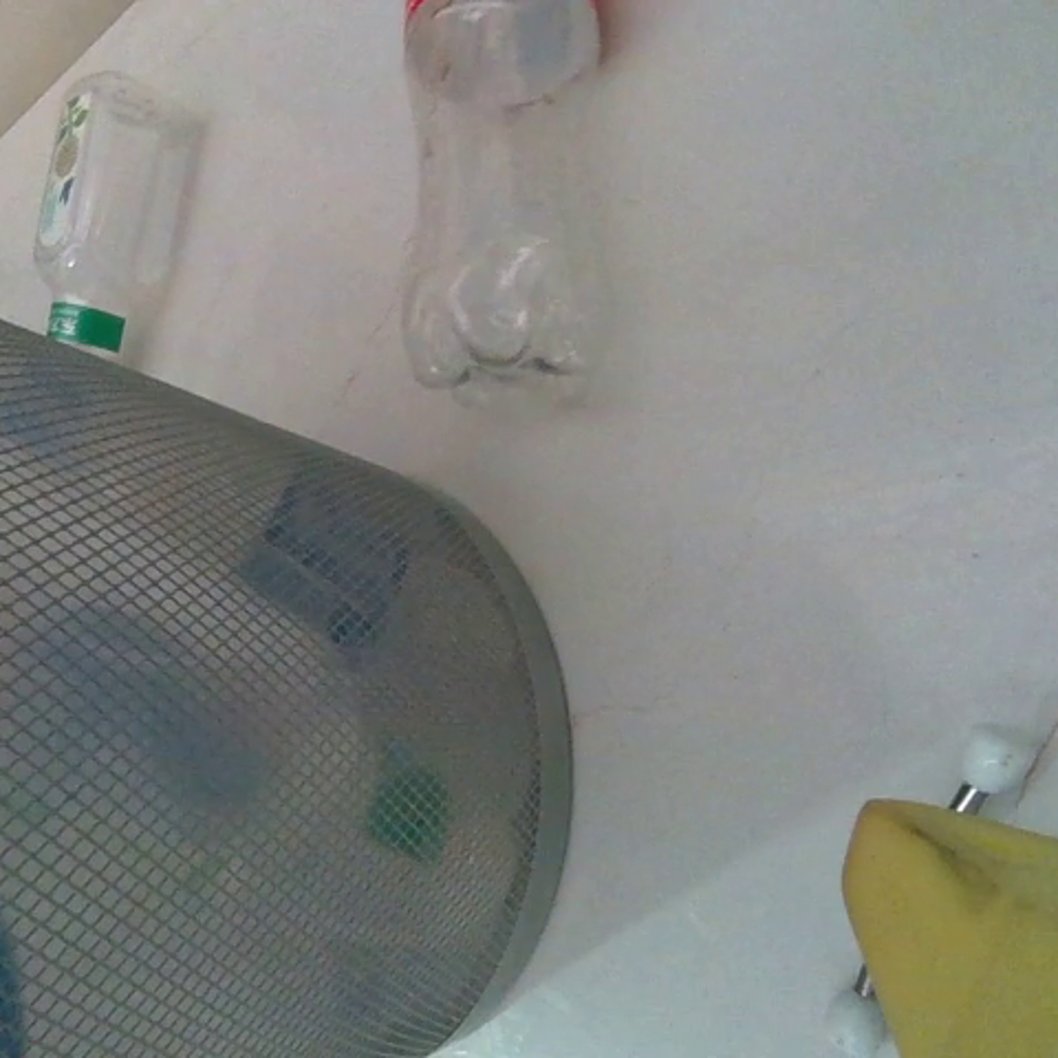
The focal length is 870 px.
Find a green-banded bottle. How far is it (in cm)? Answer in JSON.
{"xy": [109, 188], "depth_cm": 43.0}
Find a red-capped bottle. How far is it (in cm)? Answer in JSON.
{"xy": [501, 199], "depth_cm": 29.6}
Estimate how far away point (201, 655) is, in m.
0.18
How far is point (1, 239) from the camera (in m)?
0.65
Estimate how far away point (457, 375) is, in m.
0.30
